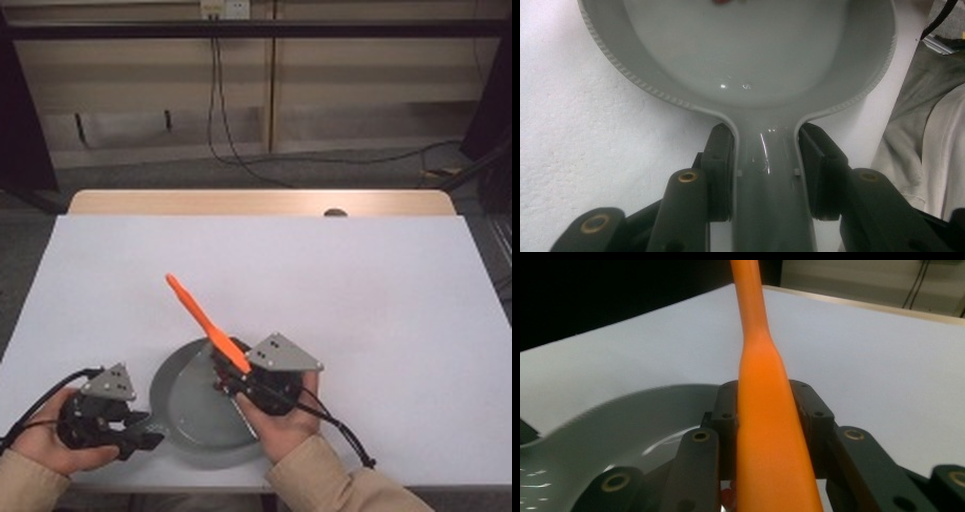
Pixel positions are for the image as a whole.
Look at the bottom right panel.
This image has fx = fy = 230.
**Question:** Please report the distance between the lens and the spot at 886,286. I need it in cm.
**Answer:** 117.2

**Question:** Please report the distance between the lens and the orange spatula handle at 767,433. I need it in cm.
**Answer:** 7.6

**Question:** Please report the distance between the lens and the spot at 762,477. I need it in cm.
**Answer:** 6.5

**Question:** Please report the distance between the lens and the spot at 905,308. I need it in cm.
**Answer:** 115.7

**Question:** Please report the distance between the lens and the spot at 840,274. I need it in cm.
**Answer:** 127.6

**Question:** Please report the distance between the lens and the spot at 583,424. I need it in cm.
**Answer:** 14.1

